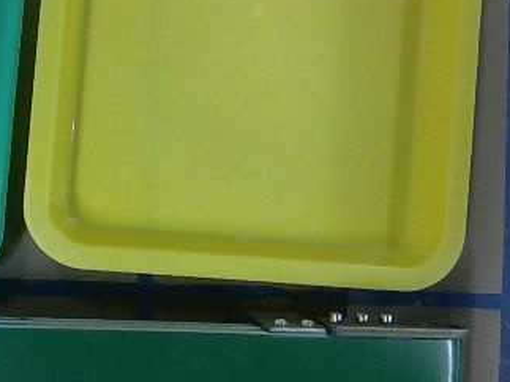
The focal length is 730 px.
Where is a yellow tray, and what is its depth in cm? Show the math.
Position in the image: (259, 49)
Edges: (41, 12), (476, 41)
Size in the image = √((476 − 41)² + (41 − 12)²) = 436 px
Physical size ≈ 26.1 cm
Depth = focal length × physical size / size in the image = 730 × 26.1 / 436 = 43.7 cm
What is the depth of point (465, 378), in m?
0.400
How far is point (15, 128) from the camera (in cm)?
43.6
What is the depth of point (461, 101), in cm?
44.4
